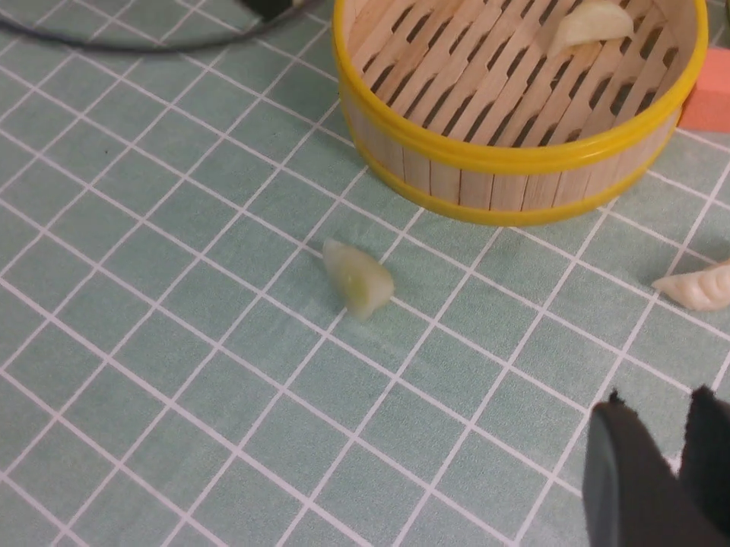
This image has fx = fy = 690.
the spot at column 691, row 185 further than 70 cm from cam No.
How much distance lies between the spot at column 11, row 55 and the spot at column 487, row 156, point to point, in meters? 0.381 m.
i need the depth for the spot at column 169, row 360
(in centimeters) 39.7 cm.
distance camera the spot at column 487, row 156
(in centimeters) 36.6 cm.
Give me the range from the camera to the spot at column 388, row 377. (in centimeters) 37.9 cm.
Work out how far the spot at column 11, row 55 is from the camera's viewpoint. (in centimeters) 52.9 cm.
